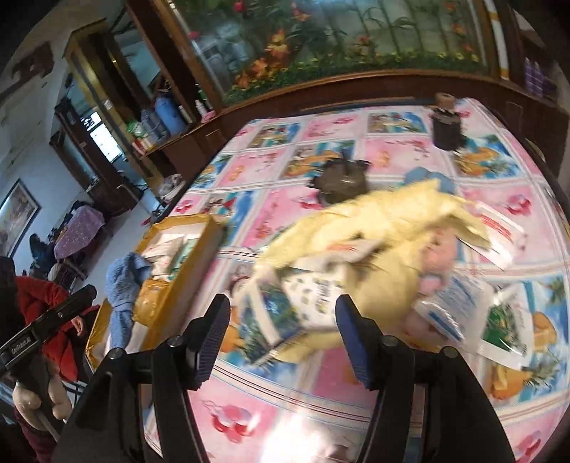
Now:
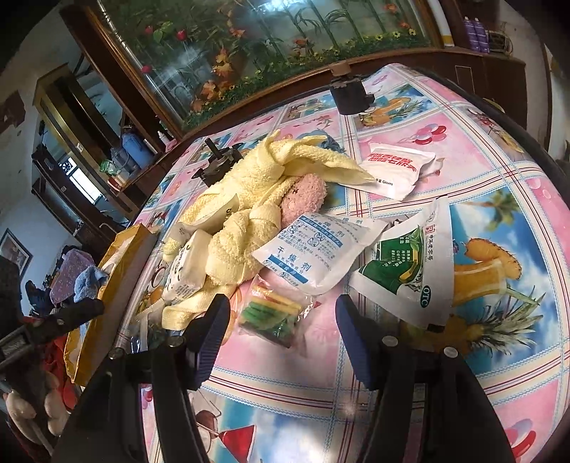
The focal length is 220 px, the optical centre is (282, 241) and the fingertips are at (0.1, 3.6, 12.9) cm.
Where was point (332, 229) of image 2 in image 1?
[471, 294]
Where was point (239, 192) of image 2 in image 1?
[389, 231]
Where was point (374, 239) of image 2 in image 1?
[489, 303]
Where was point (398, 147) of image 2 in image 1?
[497, 212]
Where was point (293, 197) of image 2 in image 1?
[436, 249]
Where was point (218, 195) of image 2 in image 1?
[347, 218]
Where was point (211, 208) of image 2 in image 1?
[340, 233]
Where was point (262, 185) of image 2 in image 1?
[414, 232]
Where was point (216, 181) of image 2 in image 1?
[343, 200]
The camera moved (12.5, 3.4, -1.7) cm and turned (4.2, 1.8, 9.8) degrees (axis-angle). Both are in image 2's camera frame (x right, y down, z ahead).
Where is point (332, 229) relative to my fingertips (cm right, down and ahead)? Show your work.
Match in image 1: (471, 294)
Lens distortion: too large to triangulate
Estimated depth ~ 14.7 cm
Right of the camera = (x - centre x) * depth / focal length = (332 - 282) * 14.7 / 220 = 3.3 cm
Down from the camera = (y - centre y) * depth / focal length = (229 - 241) * 14.7 / 220 = -0.8 cm
From the fingertips = (right, down, depth) - fingertips = (3.3, -0.8, 14.7) - (0.1, 3.6, 12.9) = (3.2, -4.4, 1.8) cm
Is that point where the fingertips would close? no
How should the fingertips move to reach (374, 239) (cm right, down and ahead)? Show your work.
Match in image 1: (489, 303)
Lens distortion: too large to triangulate
Estimated depth ~ 14.6 cm
Right of the camera ~ 6.5 cm
Down from the camera ~ -0.1 cm
From the fingertips = (right, down, depth) - fingertips = (6.5, -0.1, 14.6) - (0.1, 3.6, 12.9) = (6.4, -3.7, 1.7) cm
Is that point where the fingertips would close? no
